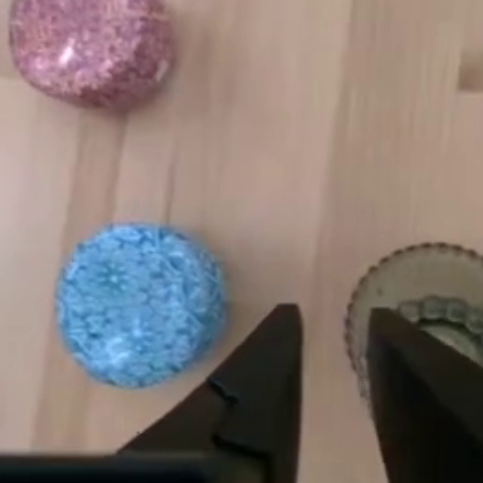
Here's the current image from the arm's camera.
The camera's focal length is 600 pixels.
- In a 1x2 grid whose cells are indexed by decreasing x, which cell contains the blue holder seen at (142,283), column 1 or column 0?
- Column 1
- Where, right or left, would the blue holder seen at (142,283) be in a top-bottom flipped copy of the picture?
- Left
